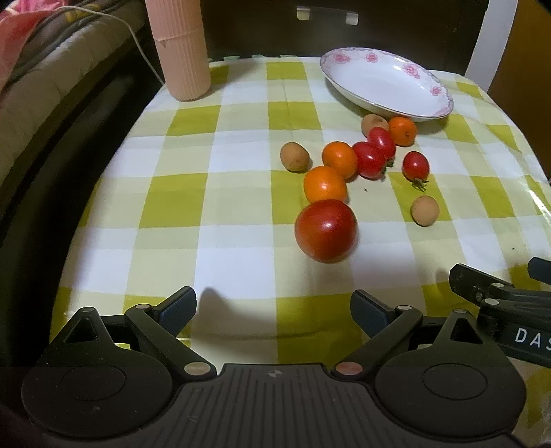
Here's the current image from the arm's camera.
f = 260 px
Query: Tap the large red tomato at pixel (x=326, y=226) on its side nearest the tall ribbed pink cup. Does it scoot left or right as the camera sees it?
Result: right
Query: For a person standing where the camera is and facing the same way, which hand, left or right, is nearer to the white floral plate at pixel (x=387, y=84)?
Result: right
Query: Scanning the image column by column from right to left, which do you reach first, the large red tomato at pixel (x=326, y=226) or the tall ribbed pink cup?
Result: the large red tomato
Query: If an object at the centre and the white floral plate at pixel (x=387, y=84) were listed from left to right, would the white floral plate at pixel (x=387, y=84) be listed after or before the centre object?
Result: after
